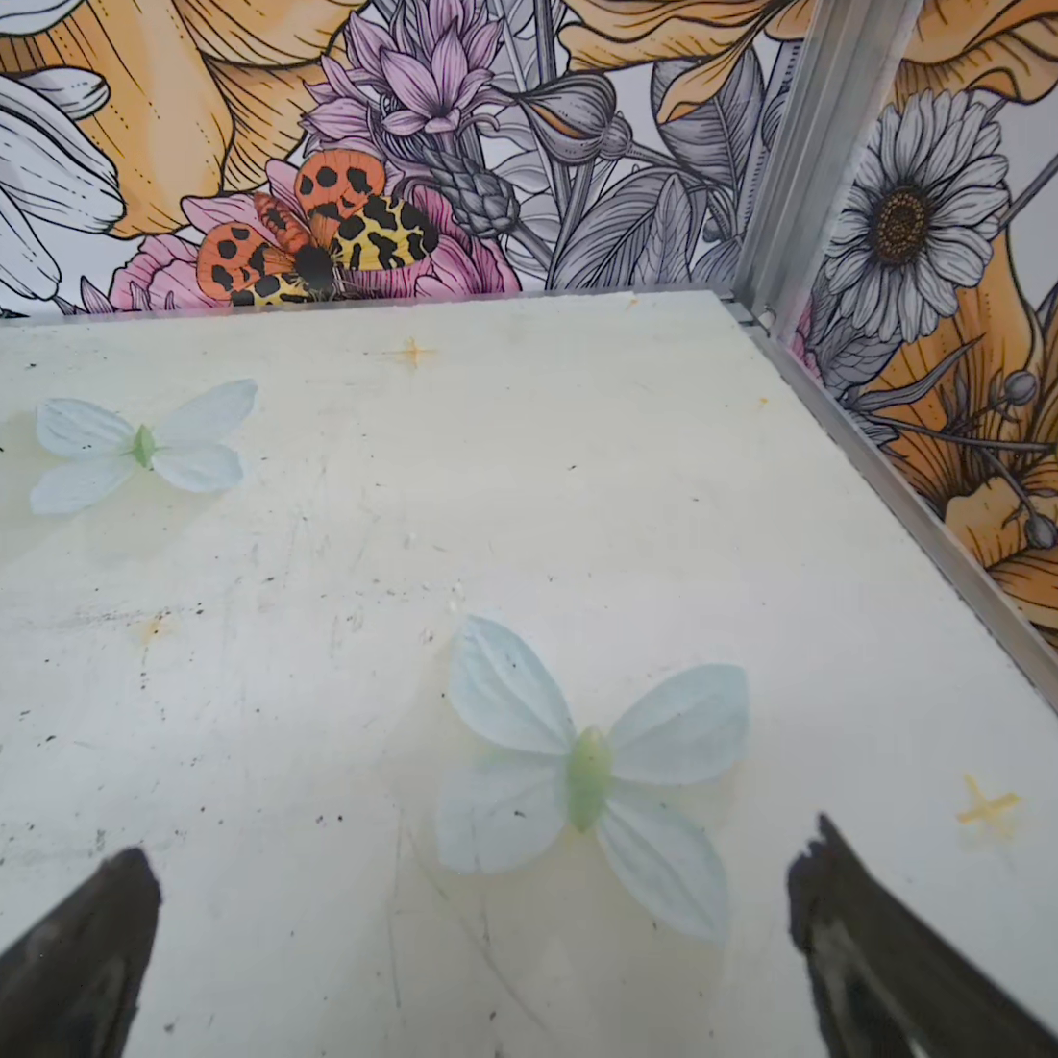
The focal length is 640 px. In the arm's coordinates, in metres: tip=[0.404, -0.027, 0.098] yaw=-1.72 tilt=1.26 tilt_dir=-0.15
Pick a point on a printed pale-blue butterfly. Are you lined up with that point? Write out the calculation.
Printed pale-blue butterfly: at (554, 779)
Where the gripper would land, going straight down: (463, 1017)
Offset right in the image ≈ 0.028 m
Offset up in the image ≈ 0.057 m
Image right, in the arm's axes = (cos(yaw), sin(yaw)) = (cos(-1.72), sin(-1.72)) = (-0.149, -0.989)
Image up, in the arm's axes = (-sin(yaw), cos(yaw)) = (0.989, -0.149)
Move = offset right × image right + offset up × image up = 0.028 × (-0.149, -0.989) + 0.057 × (0.989, -0.149) = (0.052, -0.036) m
Target = tip + move = (0.404, -0.027) + (0.052, -0.036) = (0.456, -0.063) m
Length of the move = √(0.052² + (-0.036)²) = 0.063 m
Lined up (within 0.02 m)? 0.063 ≥ 0.02, so no
